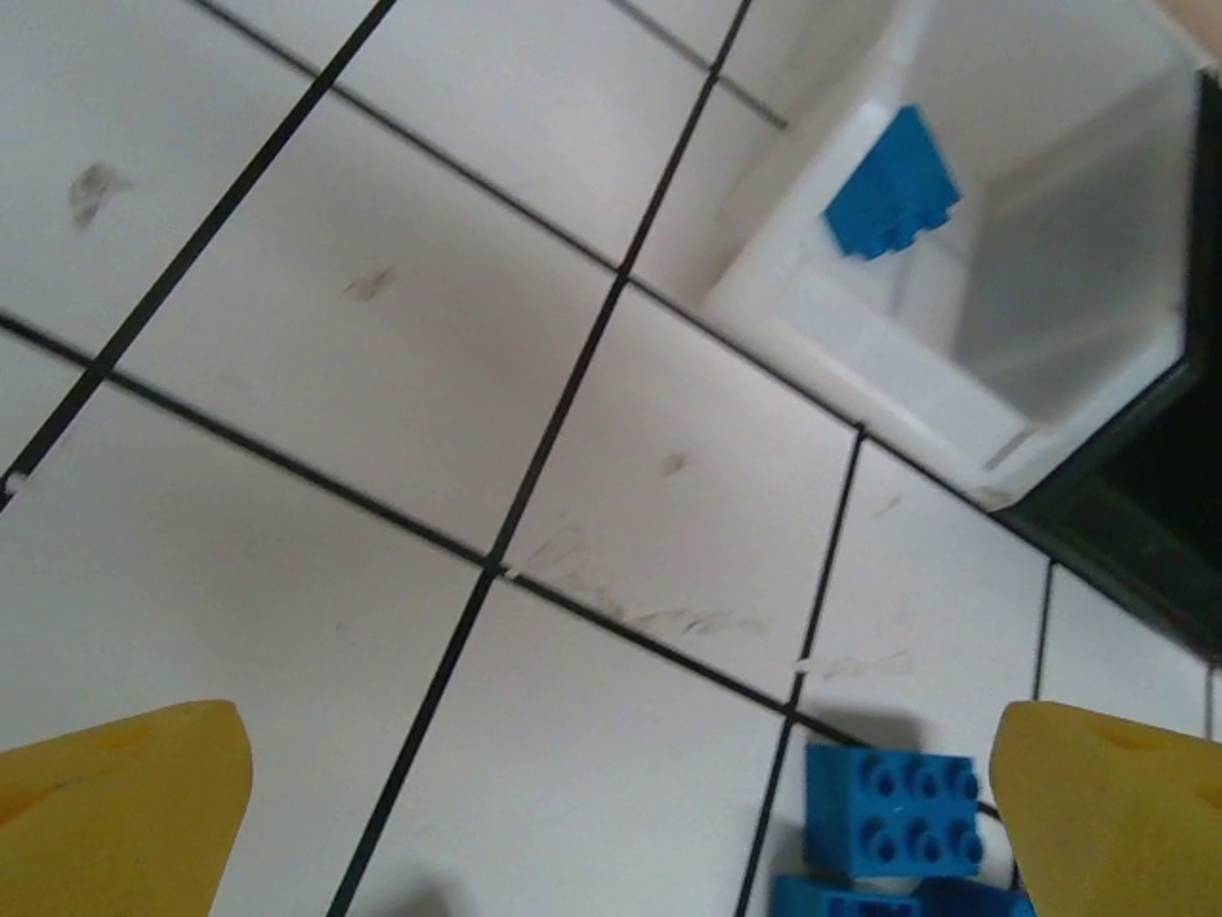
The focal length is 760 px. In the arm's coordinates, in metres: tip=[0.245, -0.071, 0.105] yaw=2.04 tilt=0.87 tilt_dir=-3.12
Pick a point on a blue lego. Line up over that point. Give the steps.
Blue lego: at (902, 191)
Spot straight below the gripper: (425, 716)
Error right in the picture ≈ 0.140 m
Error up in the picture ≈ 0.167 m
Picture right, in the arm's axes = (cos(yaw), sin(yaw)) = (cos(2.04), sin(2.04)) = (-0.452, 0.892)
Picture up, in the arm's axes = (-sin(yaw), cos(yaw)) = (-0.892, -0.452)
Move = error right · picture right + error up · picture up = 0.140 · (-0.452, 0.892) + 0.167 · (-0.892, -0.452) = (-0.212, 0.049) m
New position = tip + move = (0.245, -0.071) + (-0.212, 0.049) = (0.033, -0.022) m
Length of the move = √((-0.212)² + 0.049²) = 0.218 m
Already lined up (within 0.02 m)? 0.218 ≥ 0.02, so no
